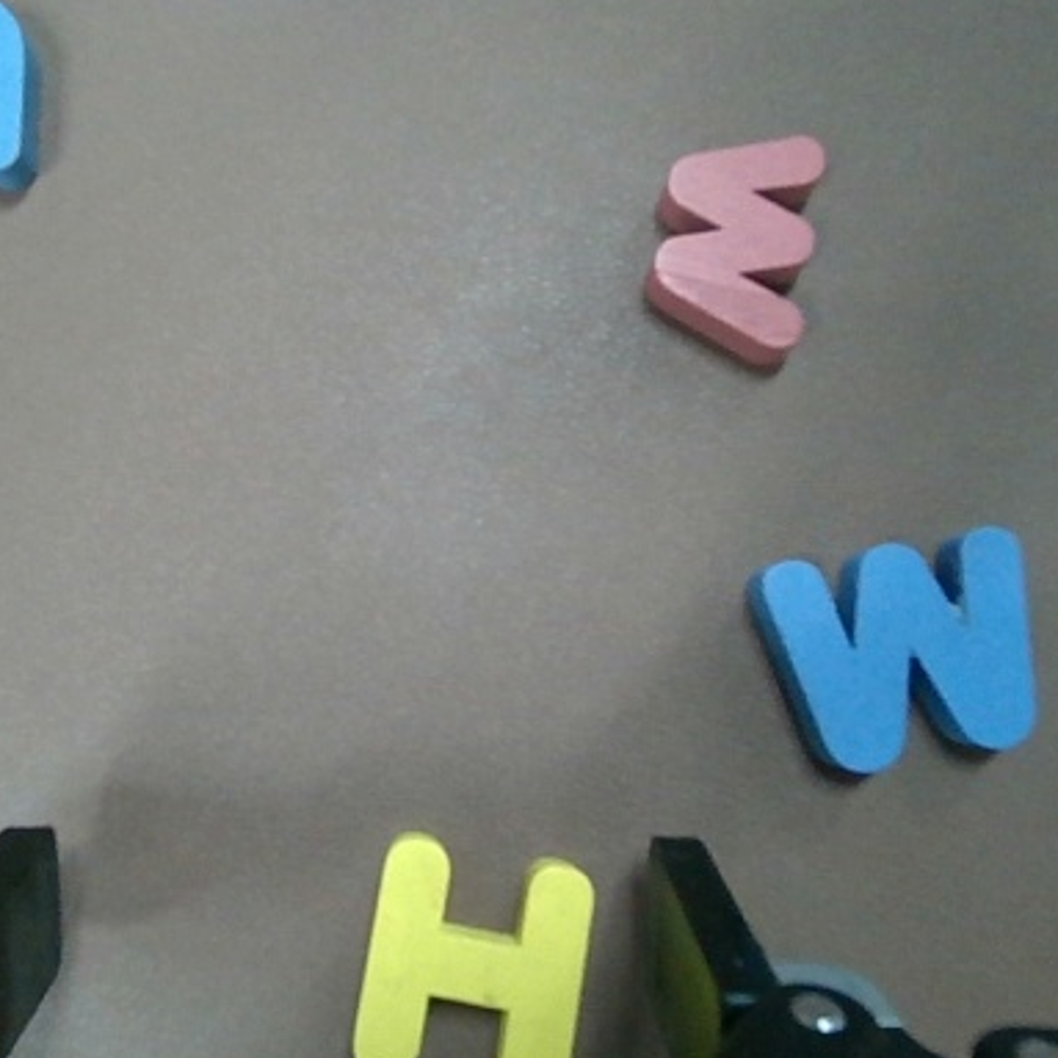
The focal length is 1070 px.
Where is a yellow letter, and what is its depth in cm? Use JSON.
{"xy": [526, 973], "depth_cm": 14.5}
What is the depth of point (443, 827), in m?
0.157
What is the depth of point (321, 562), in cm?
16.5
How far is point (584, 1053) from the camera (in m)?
0.150
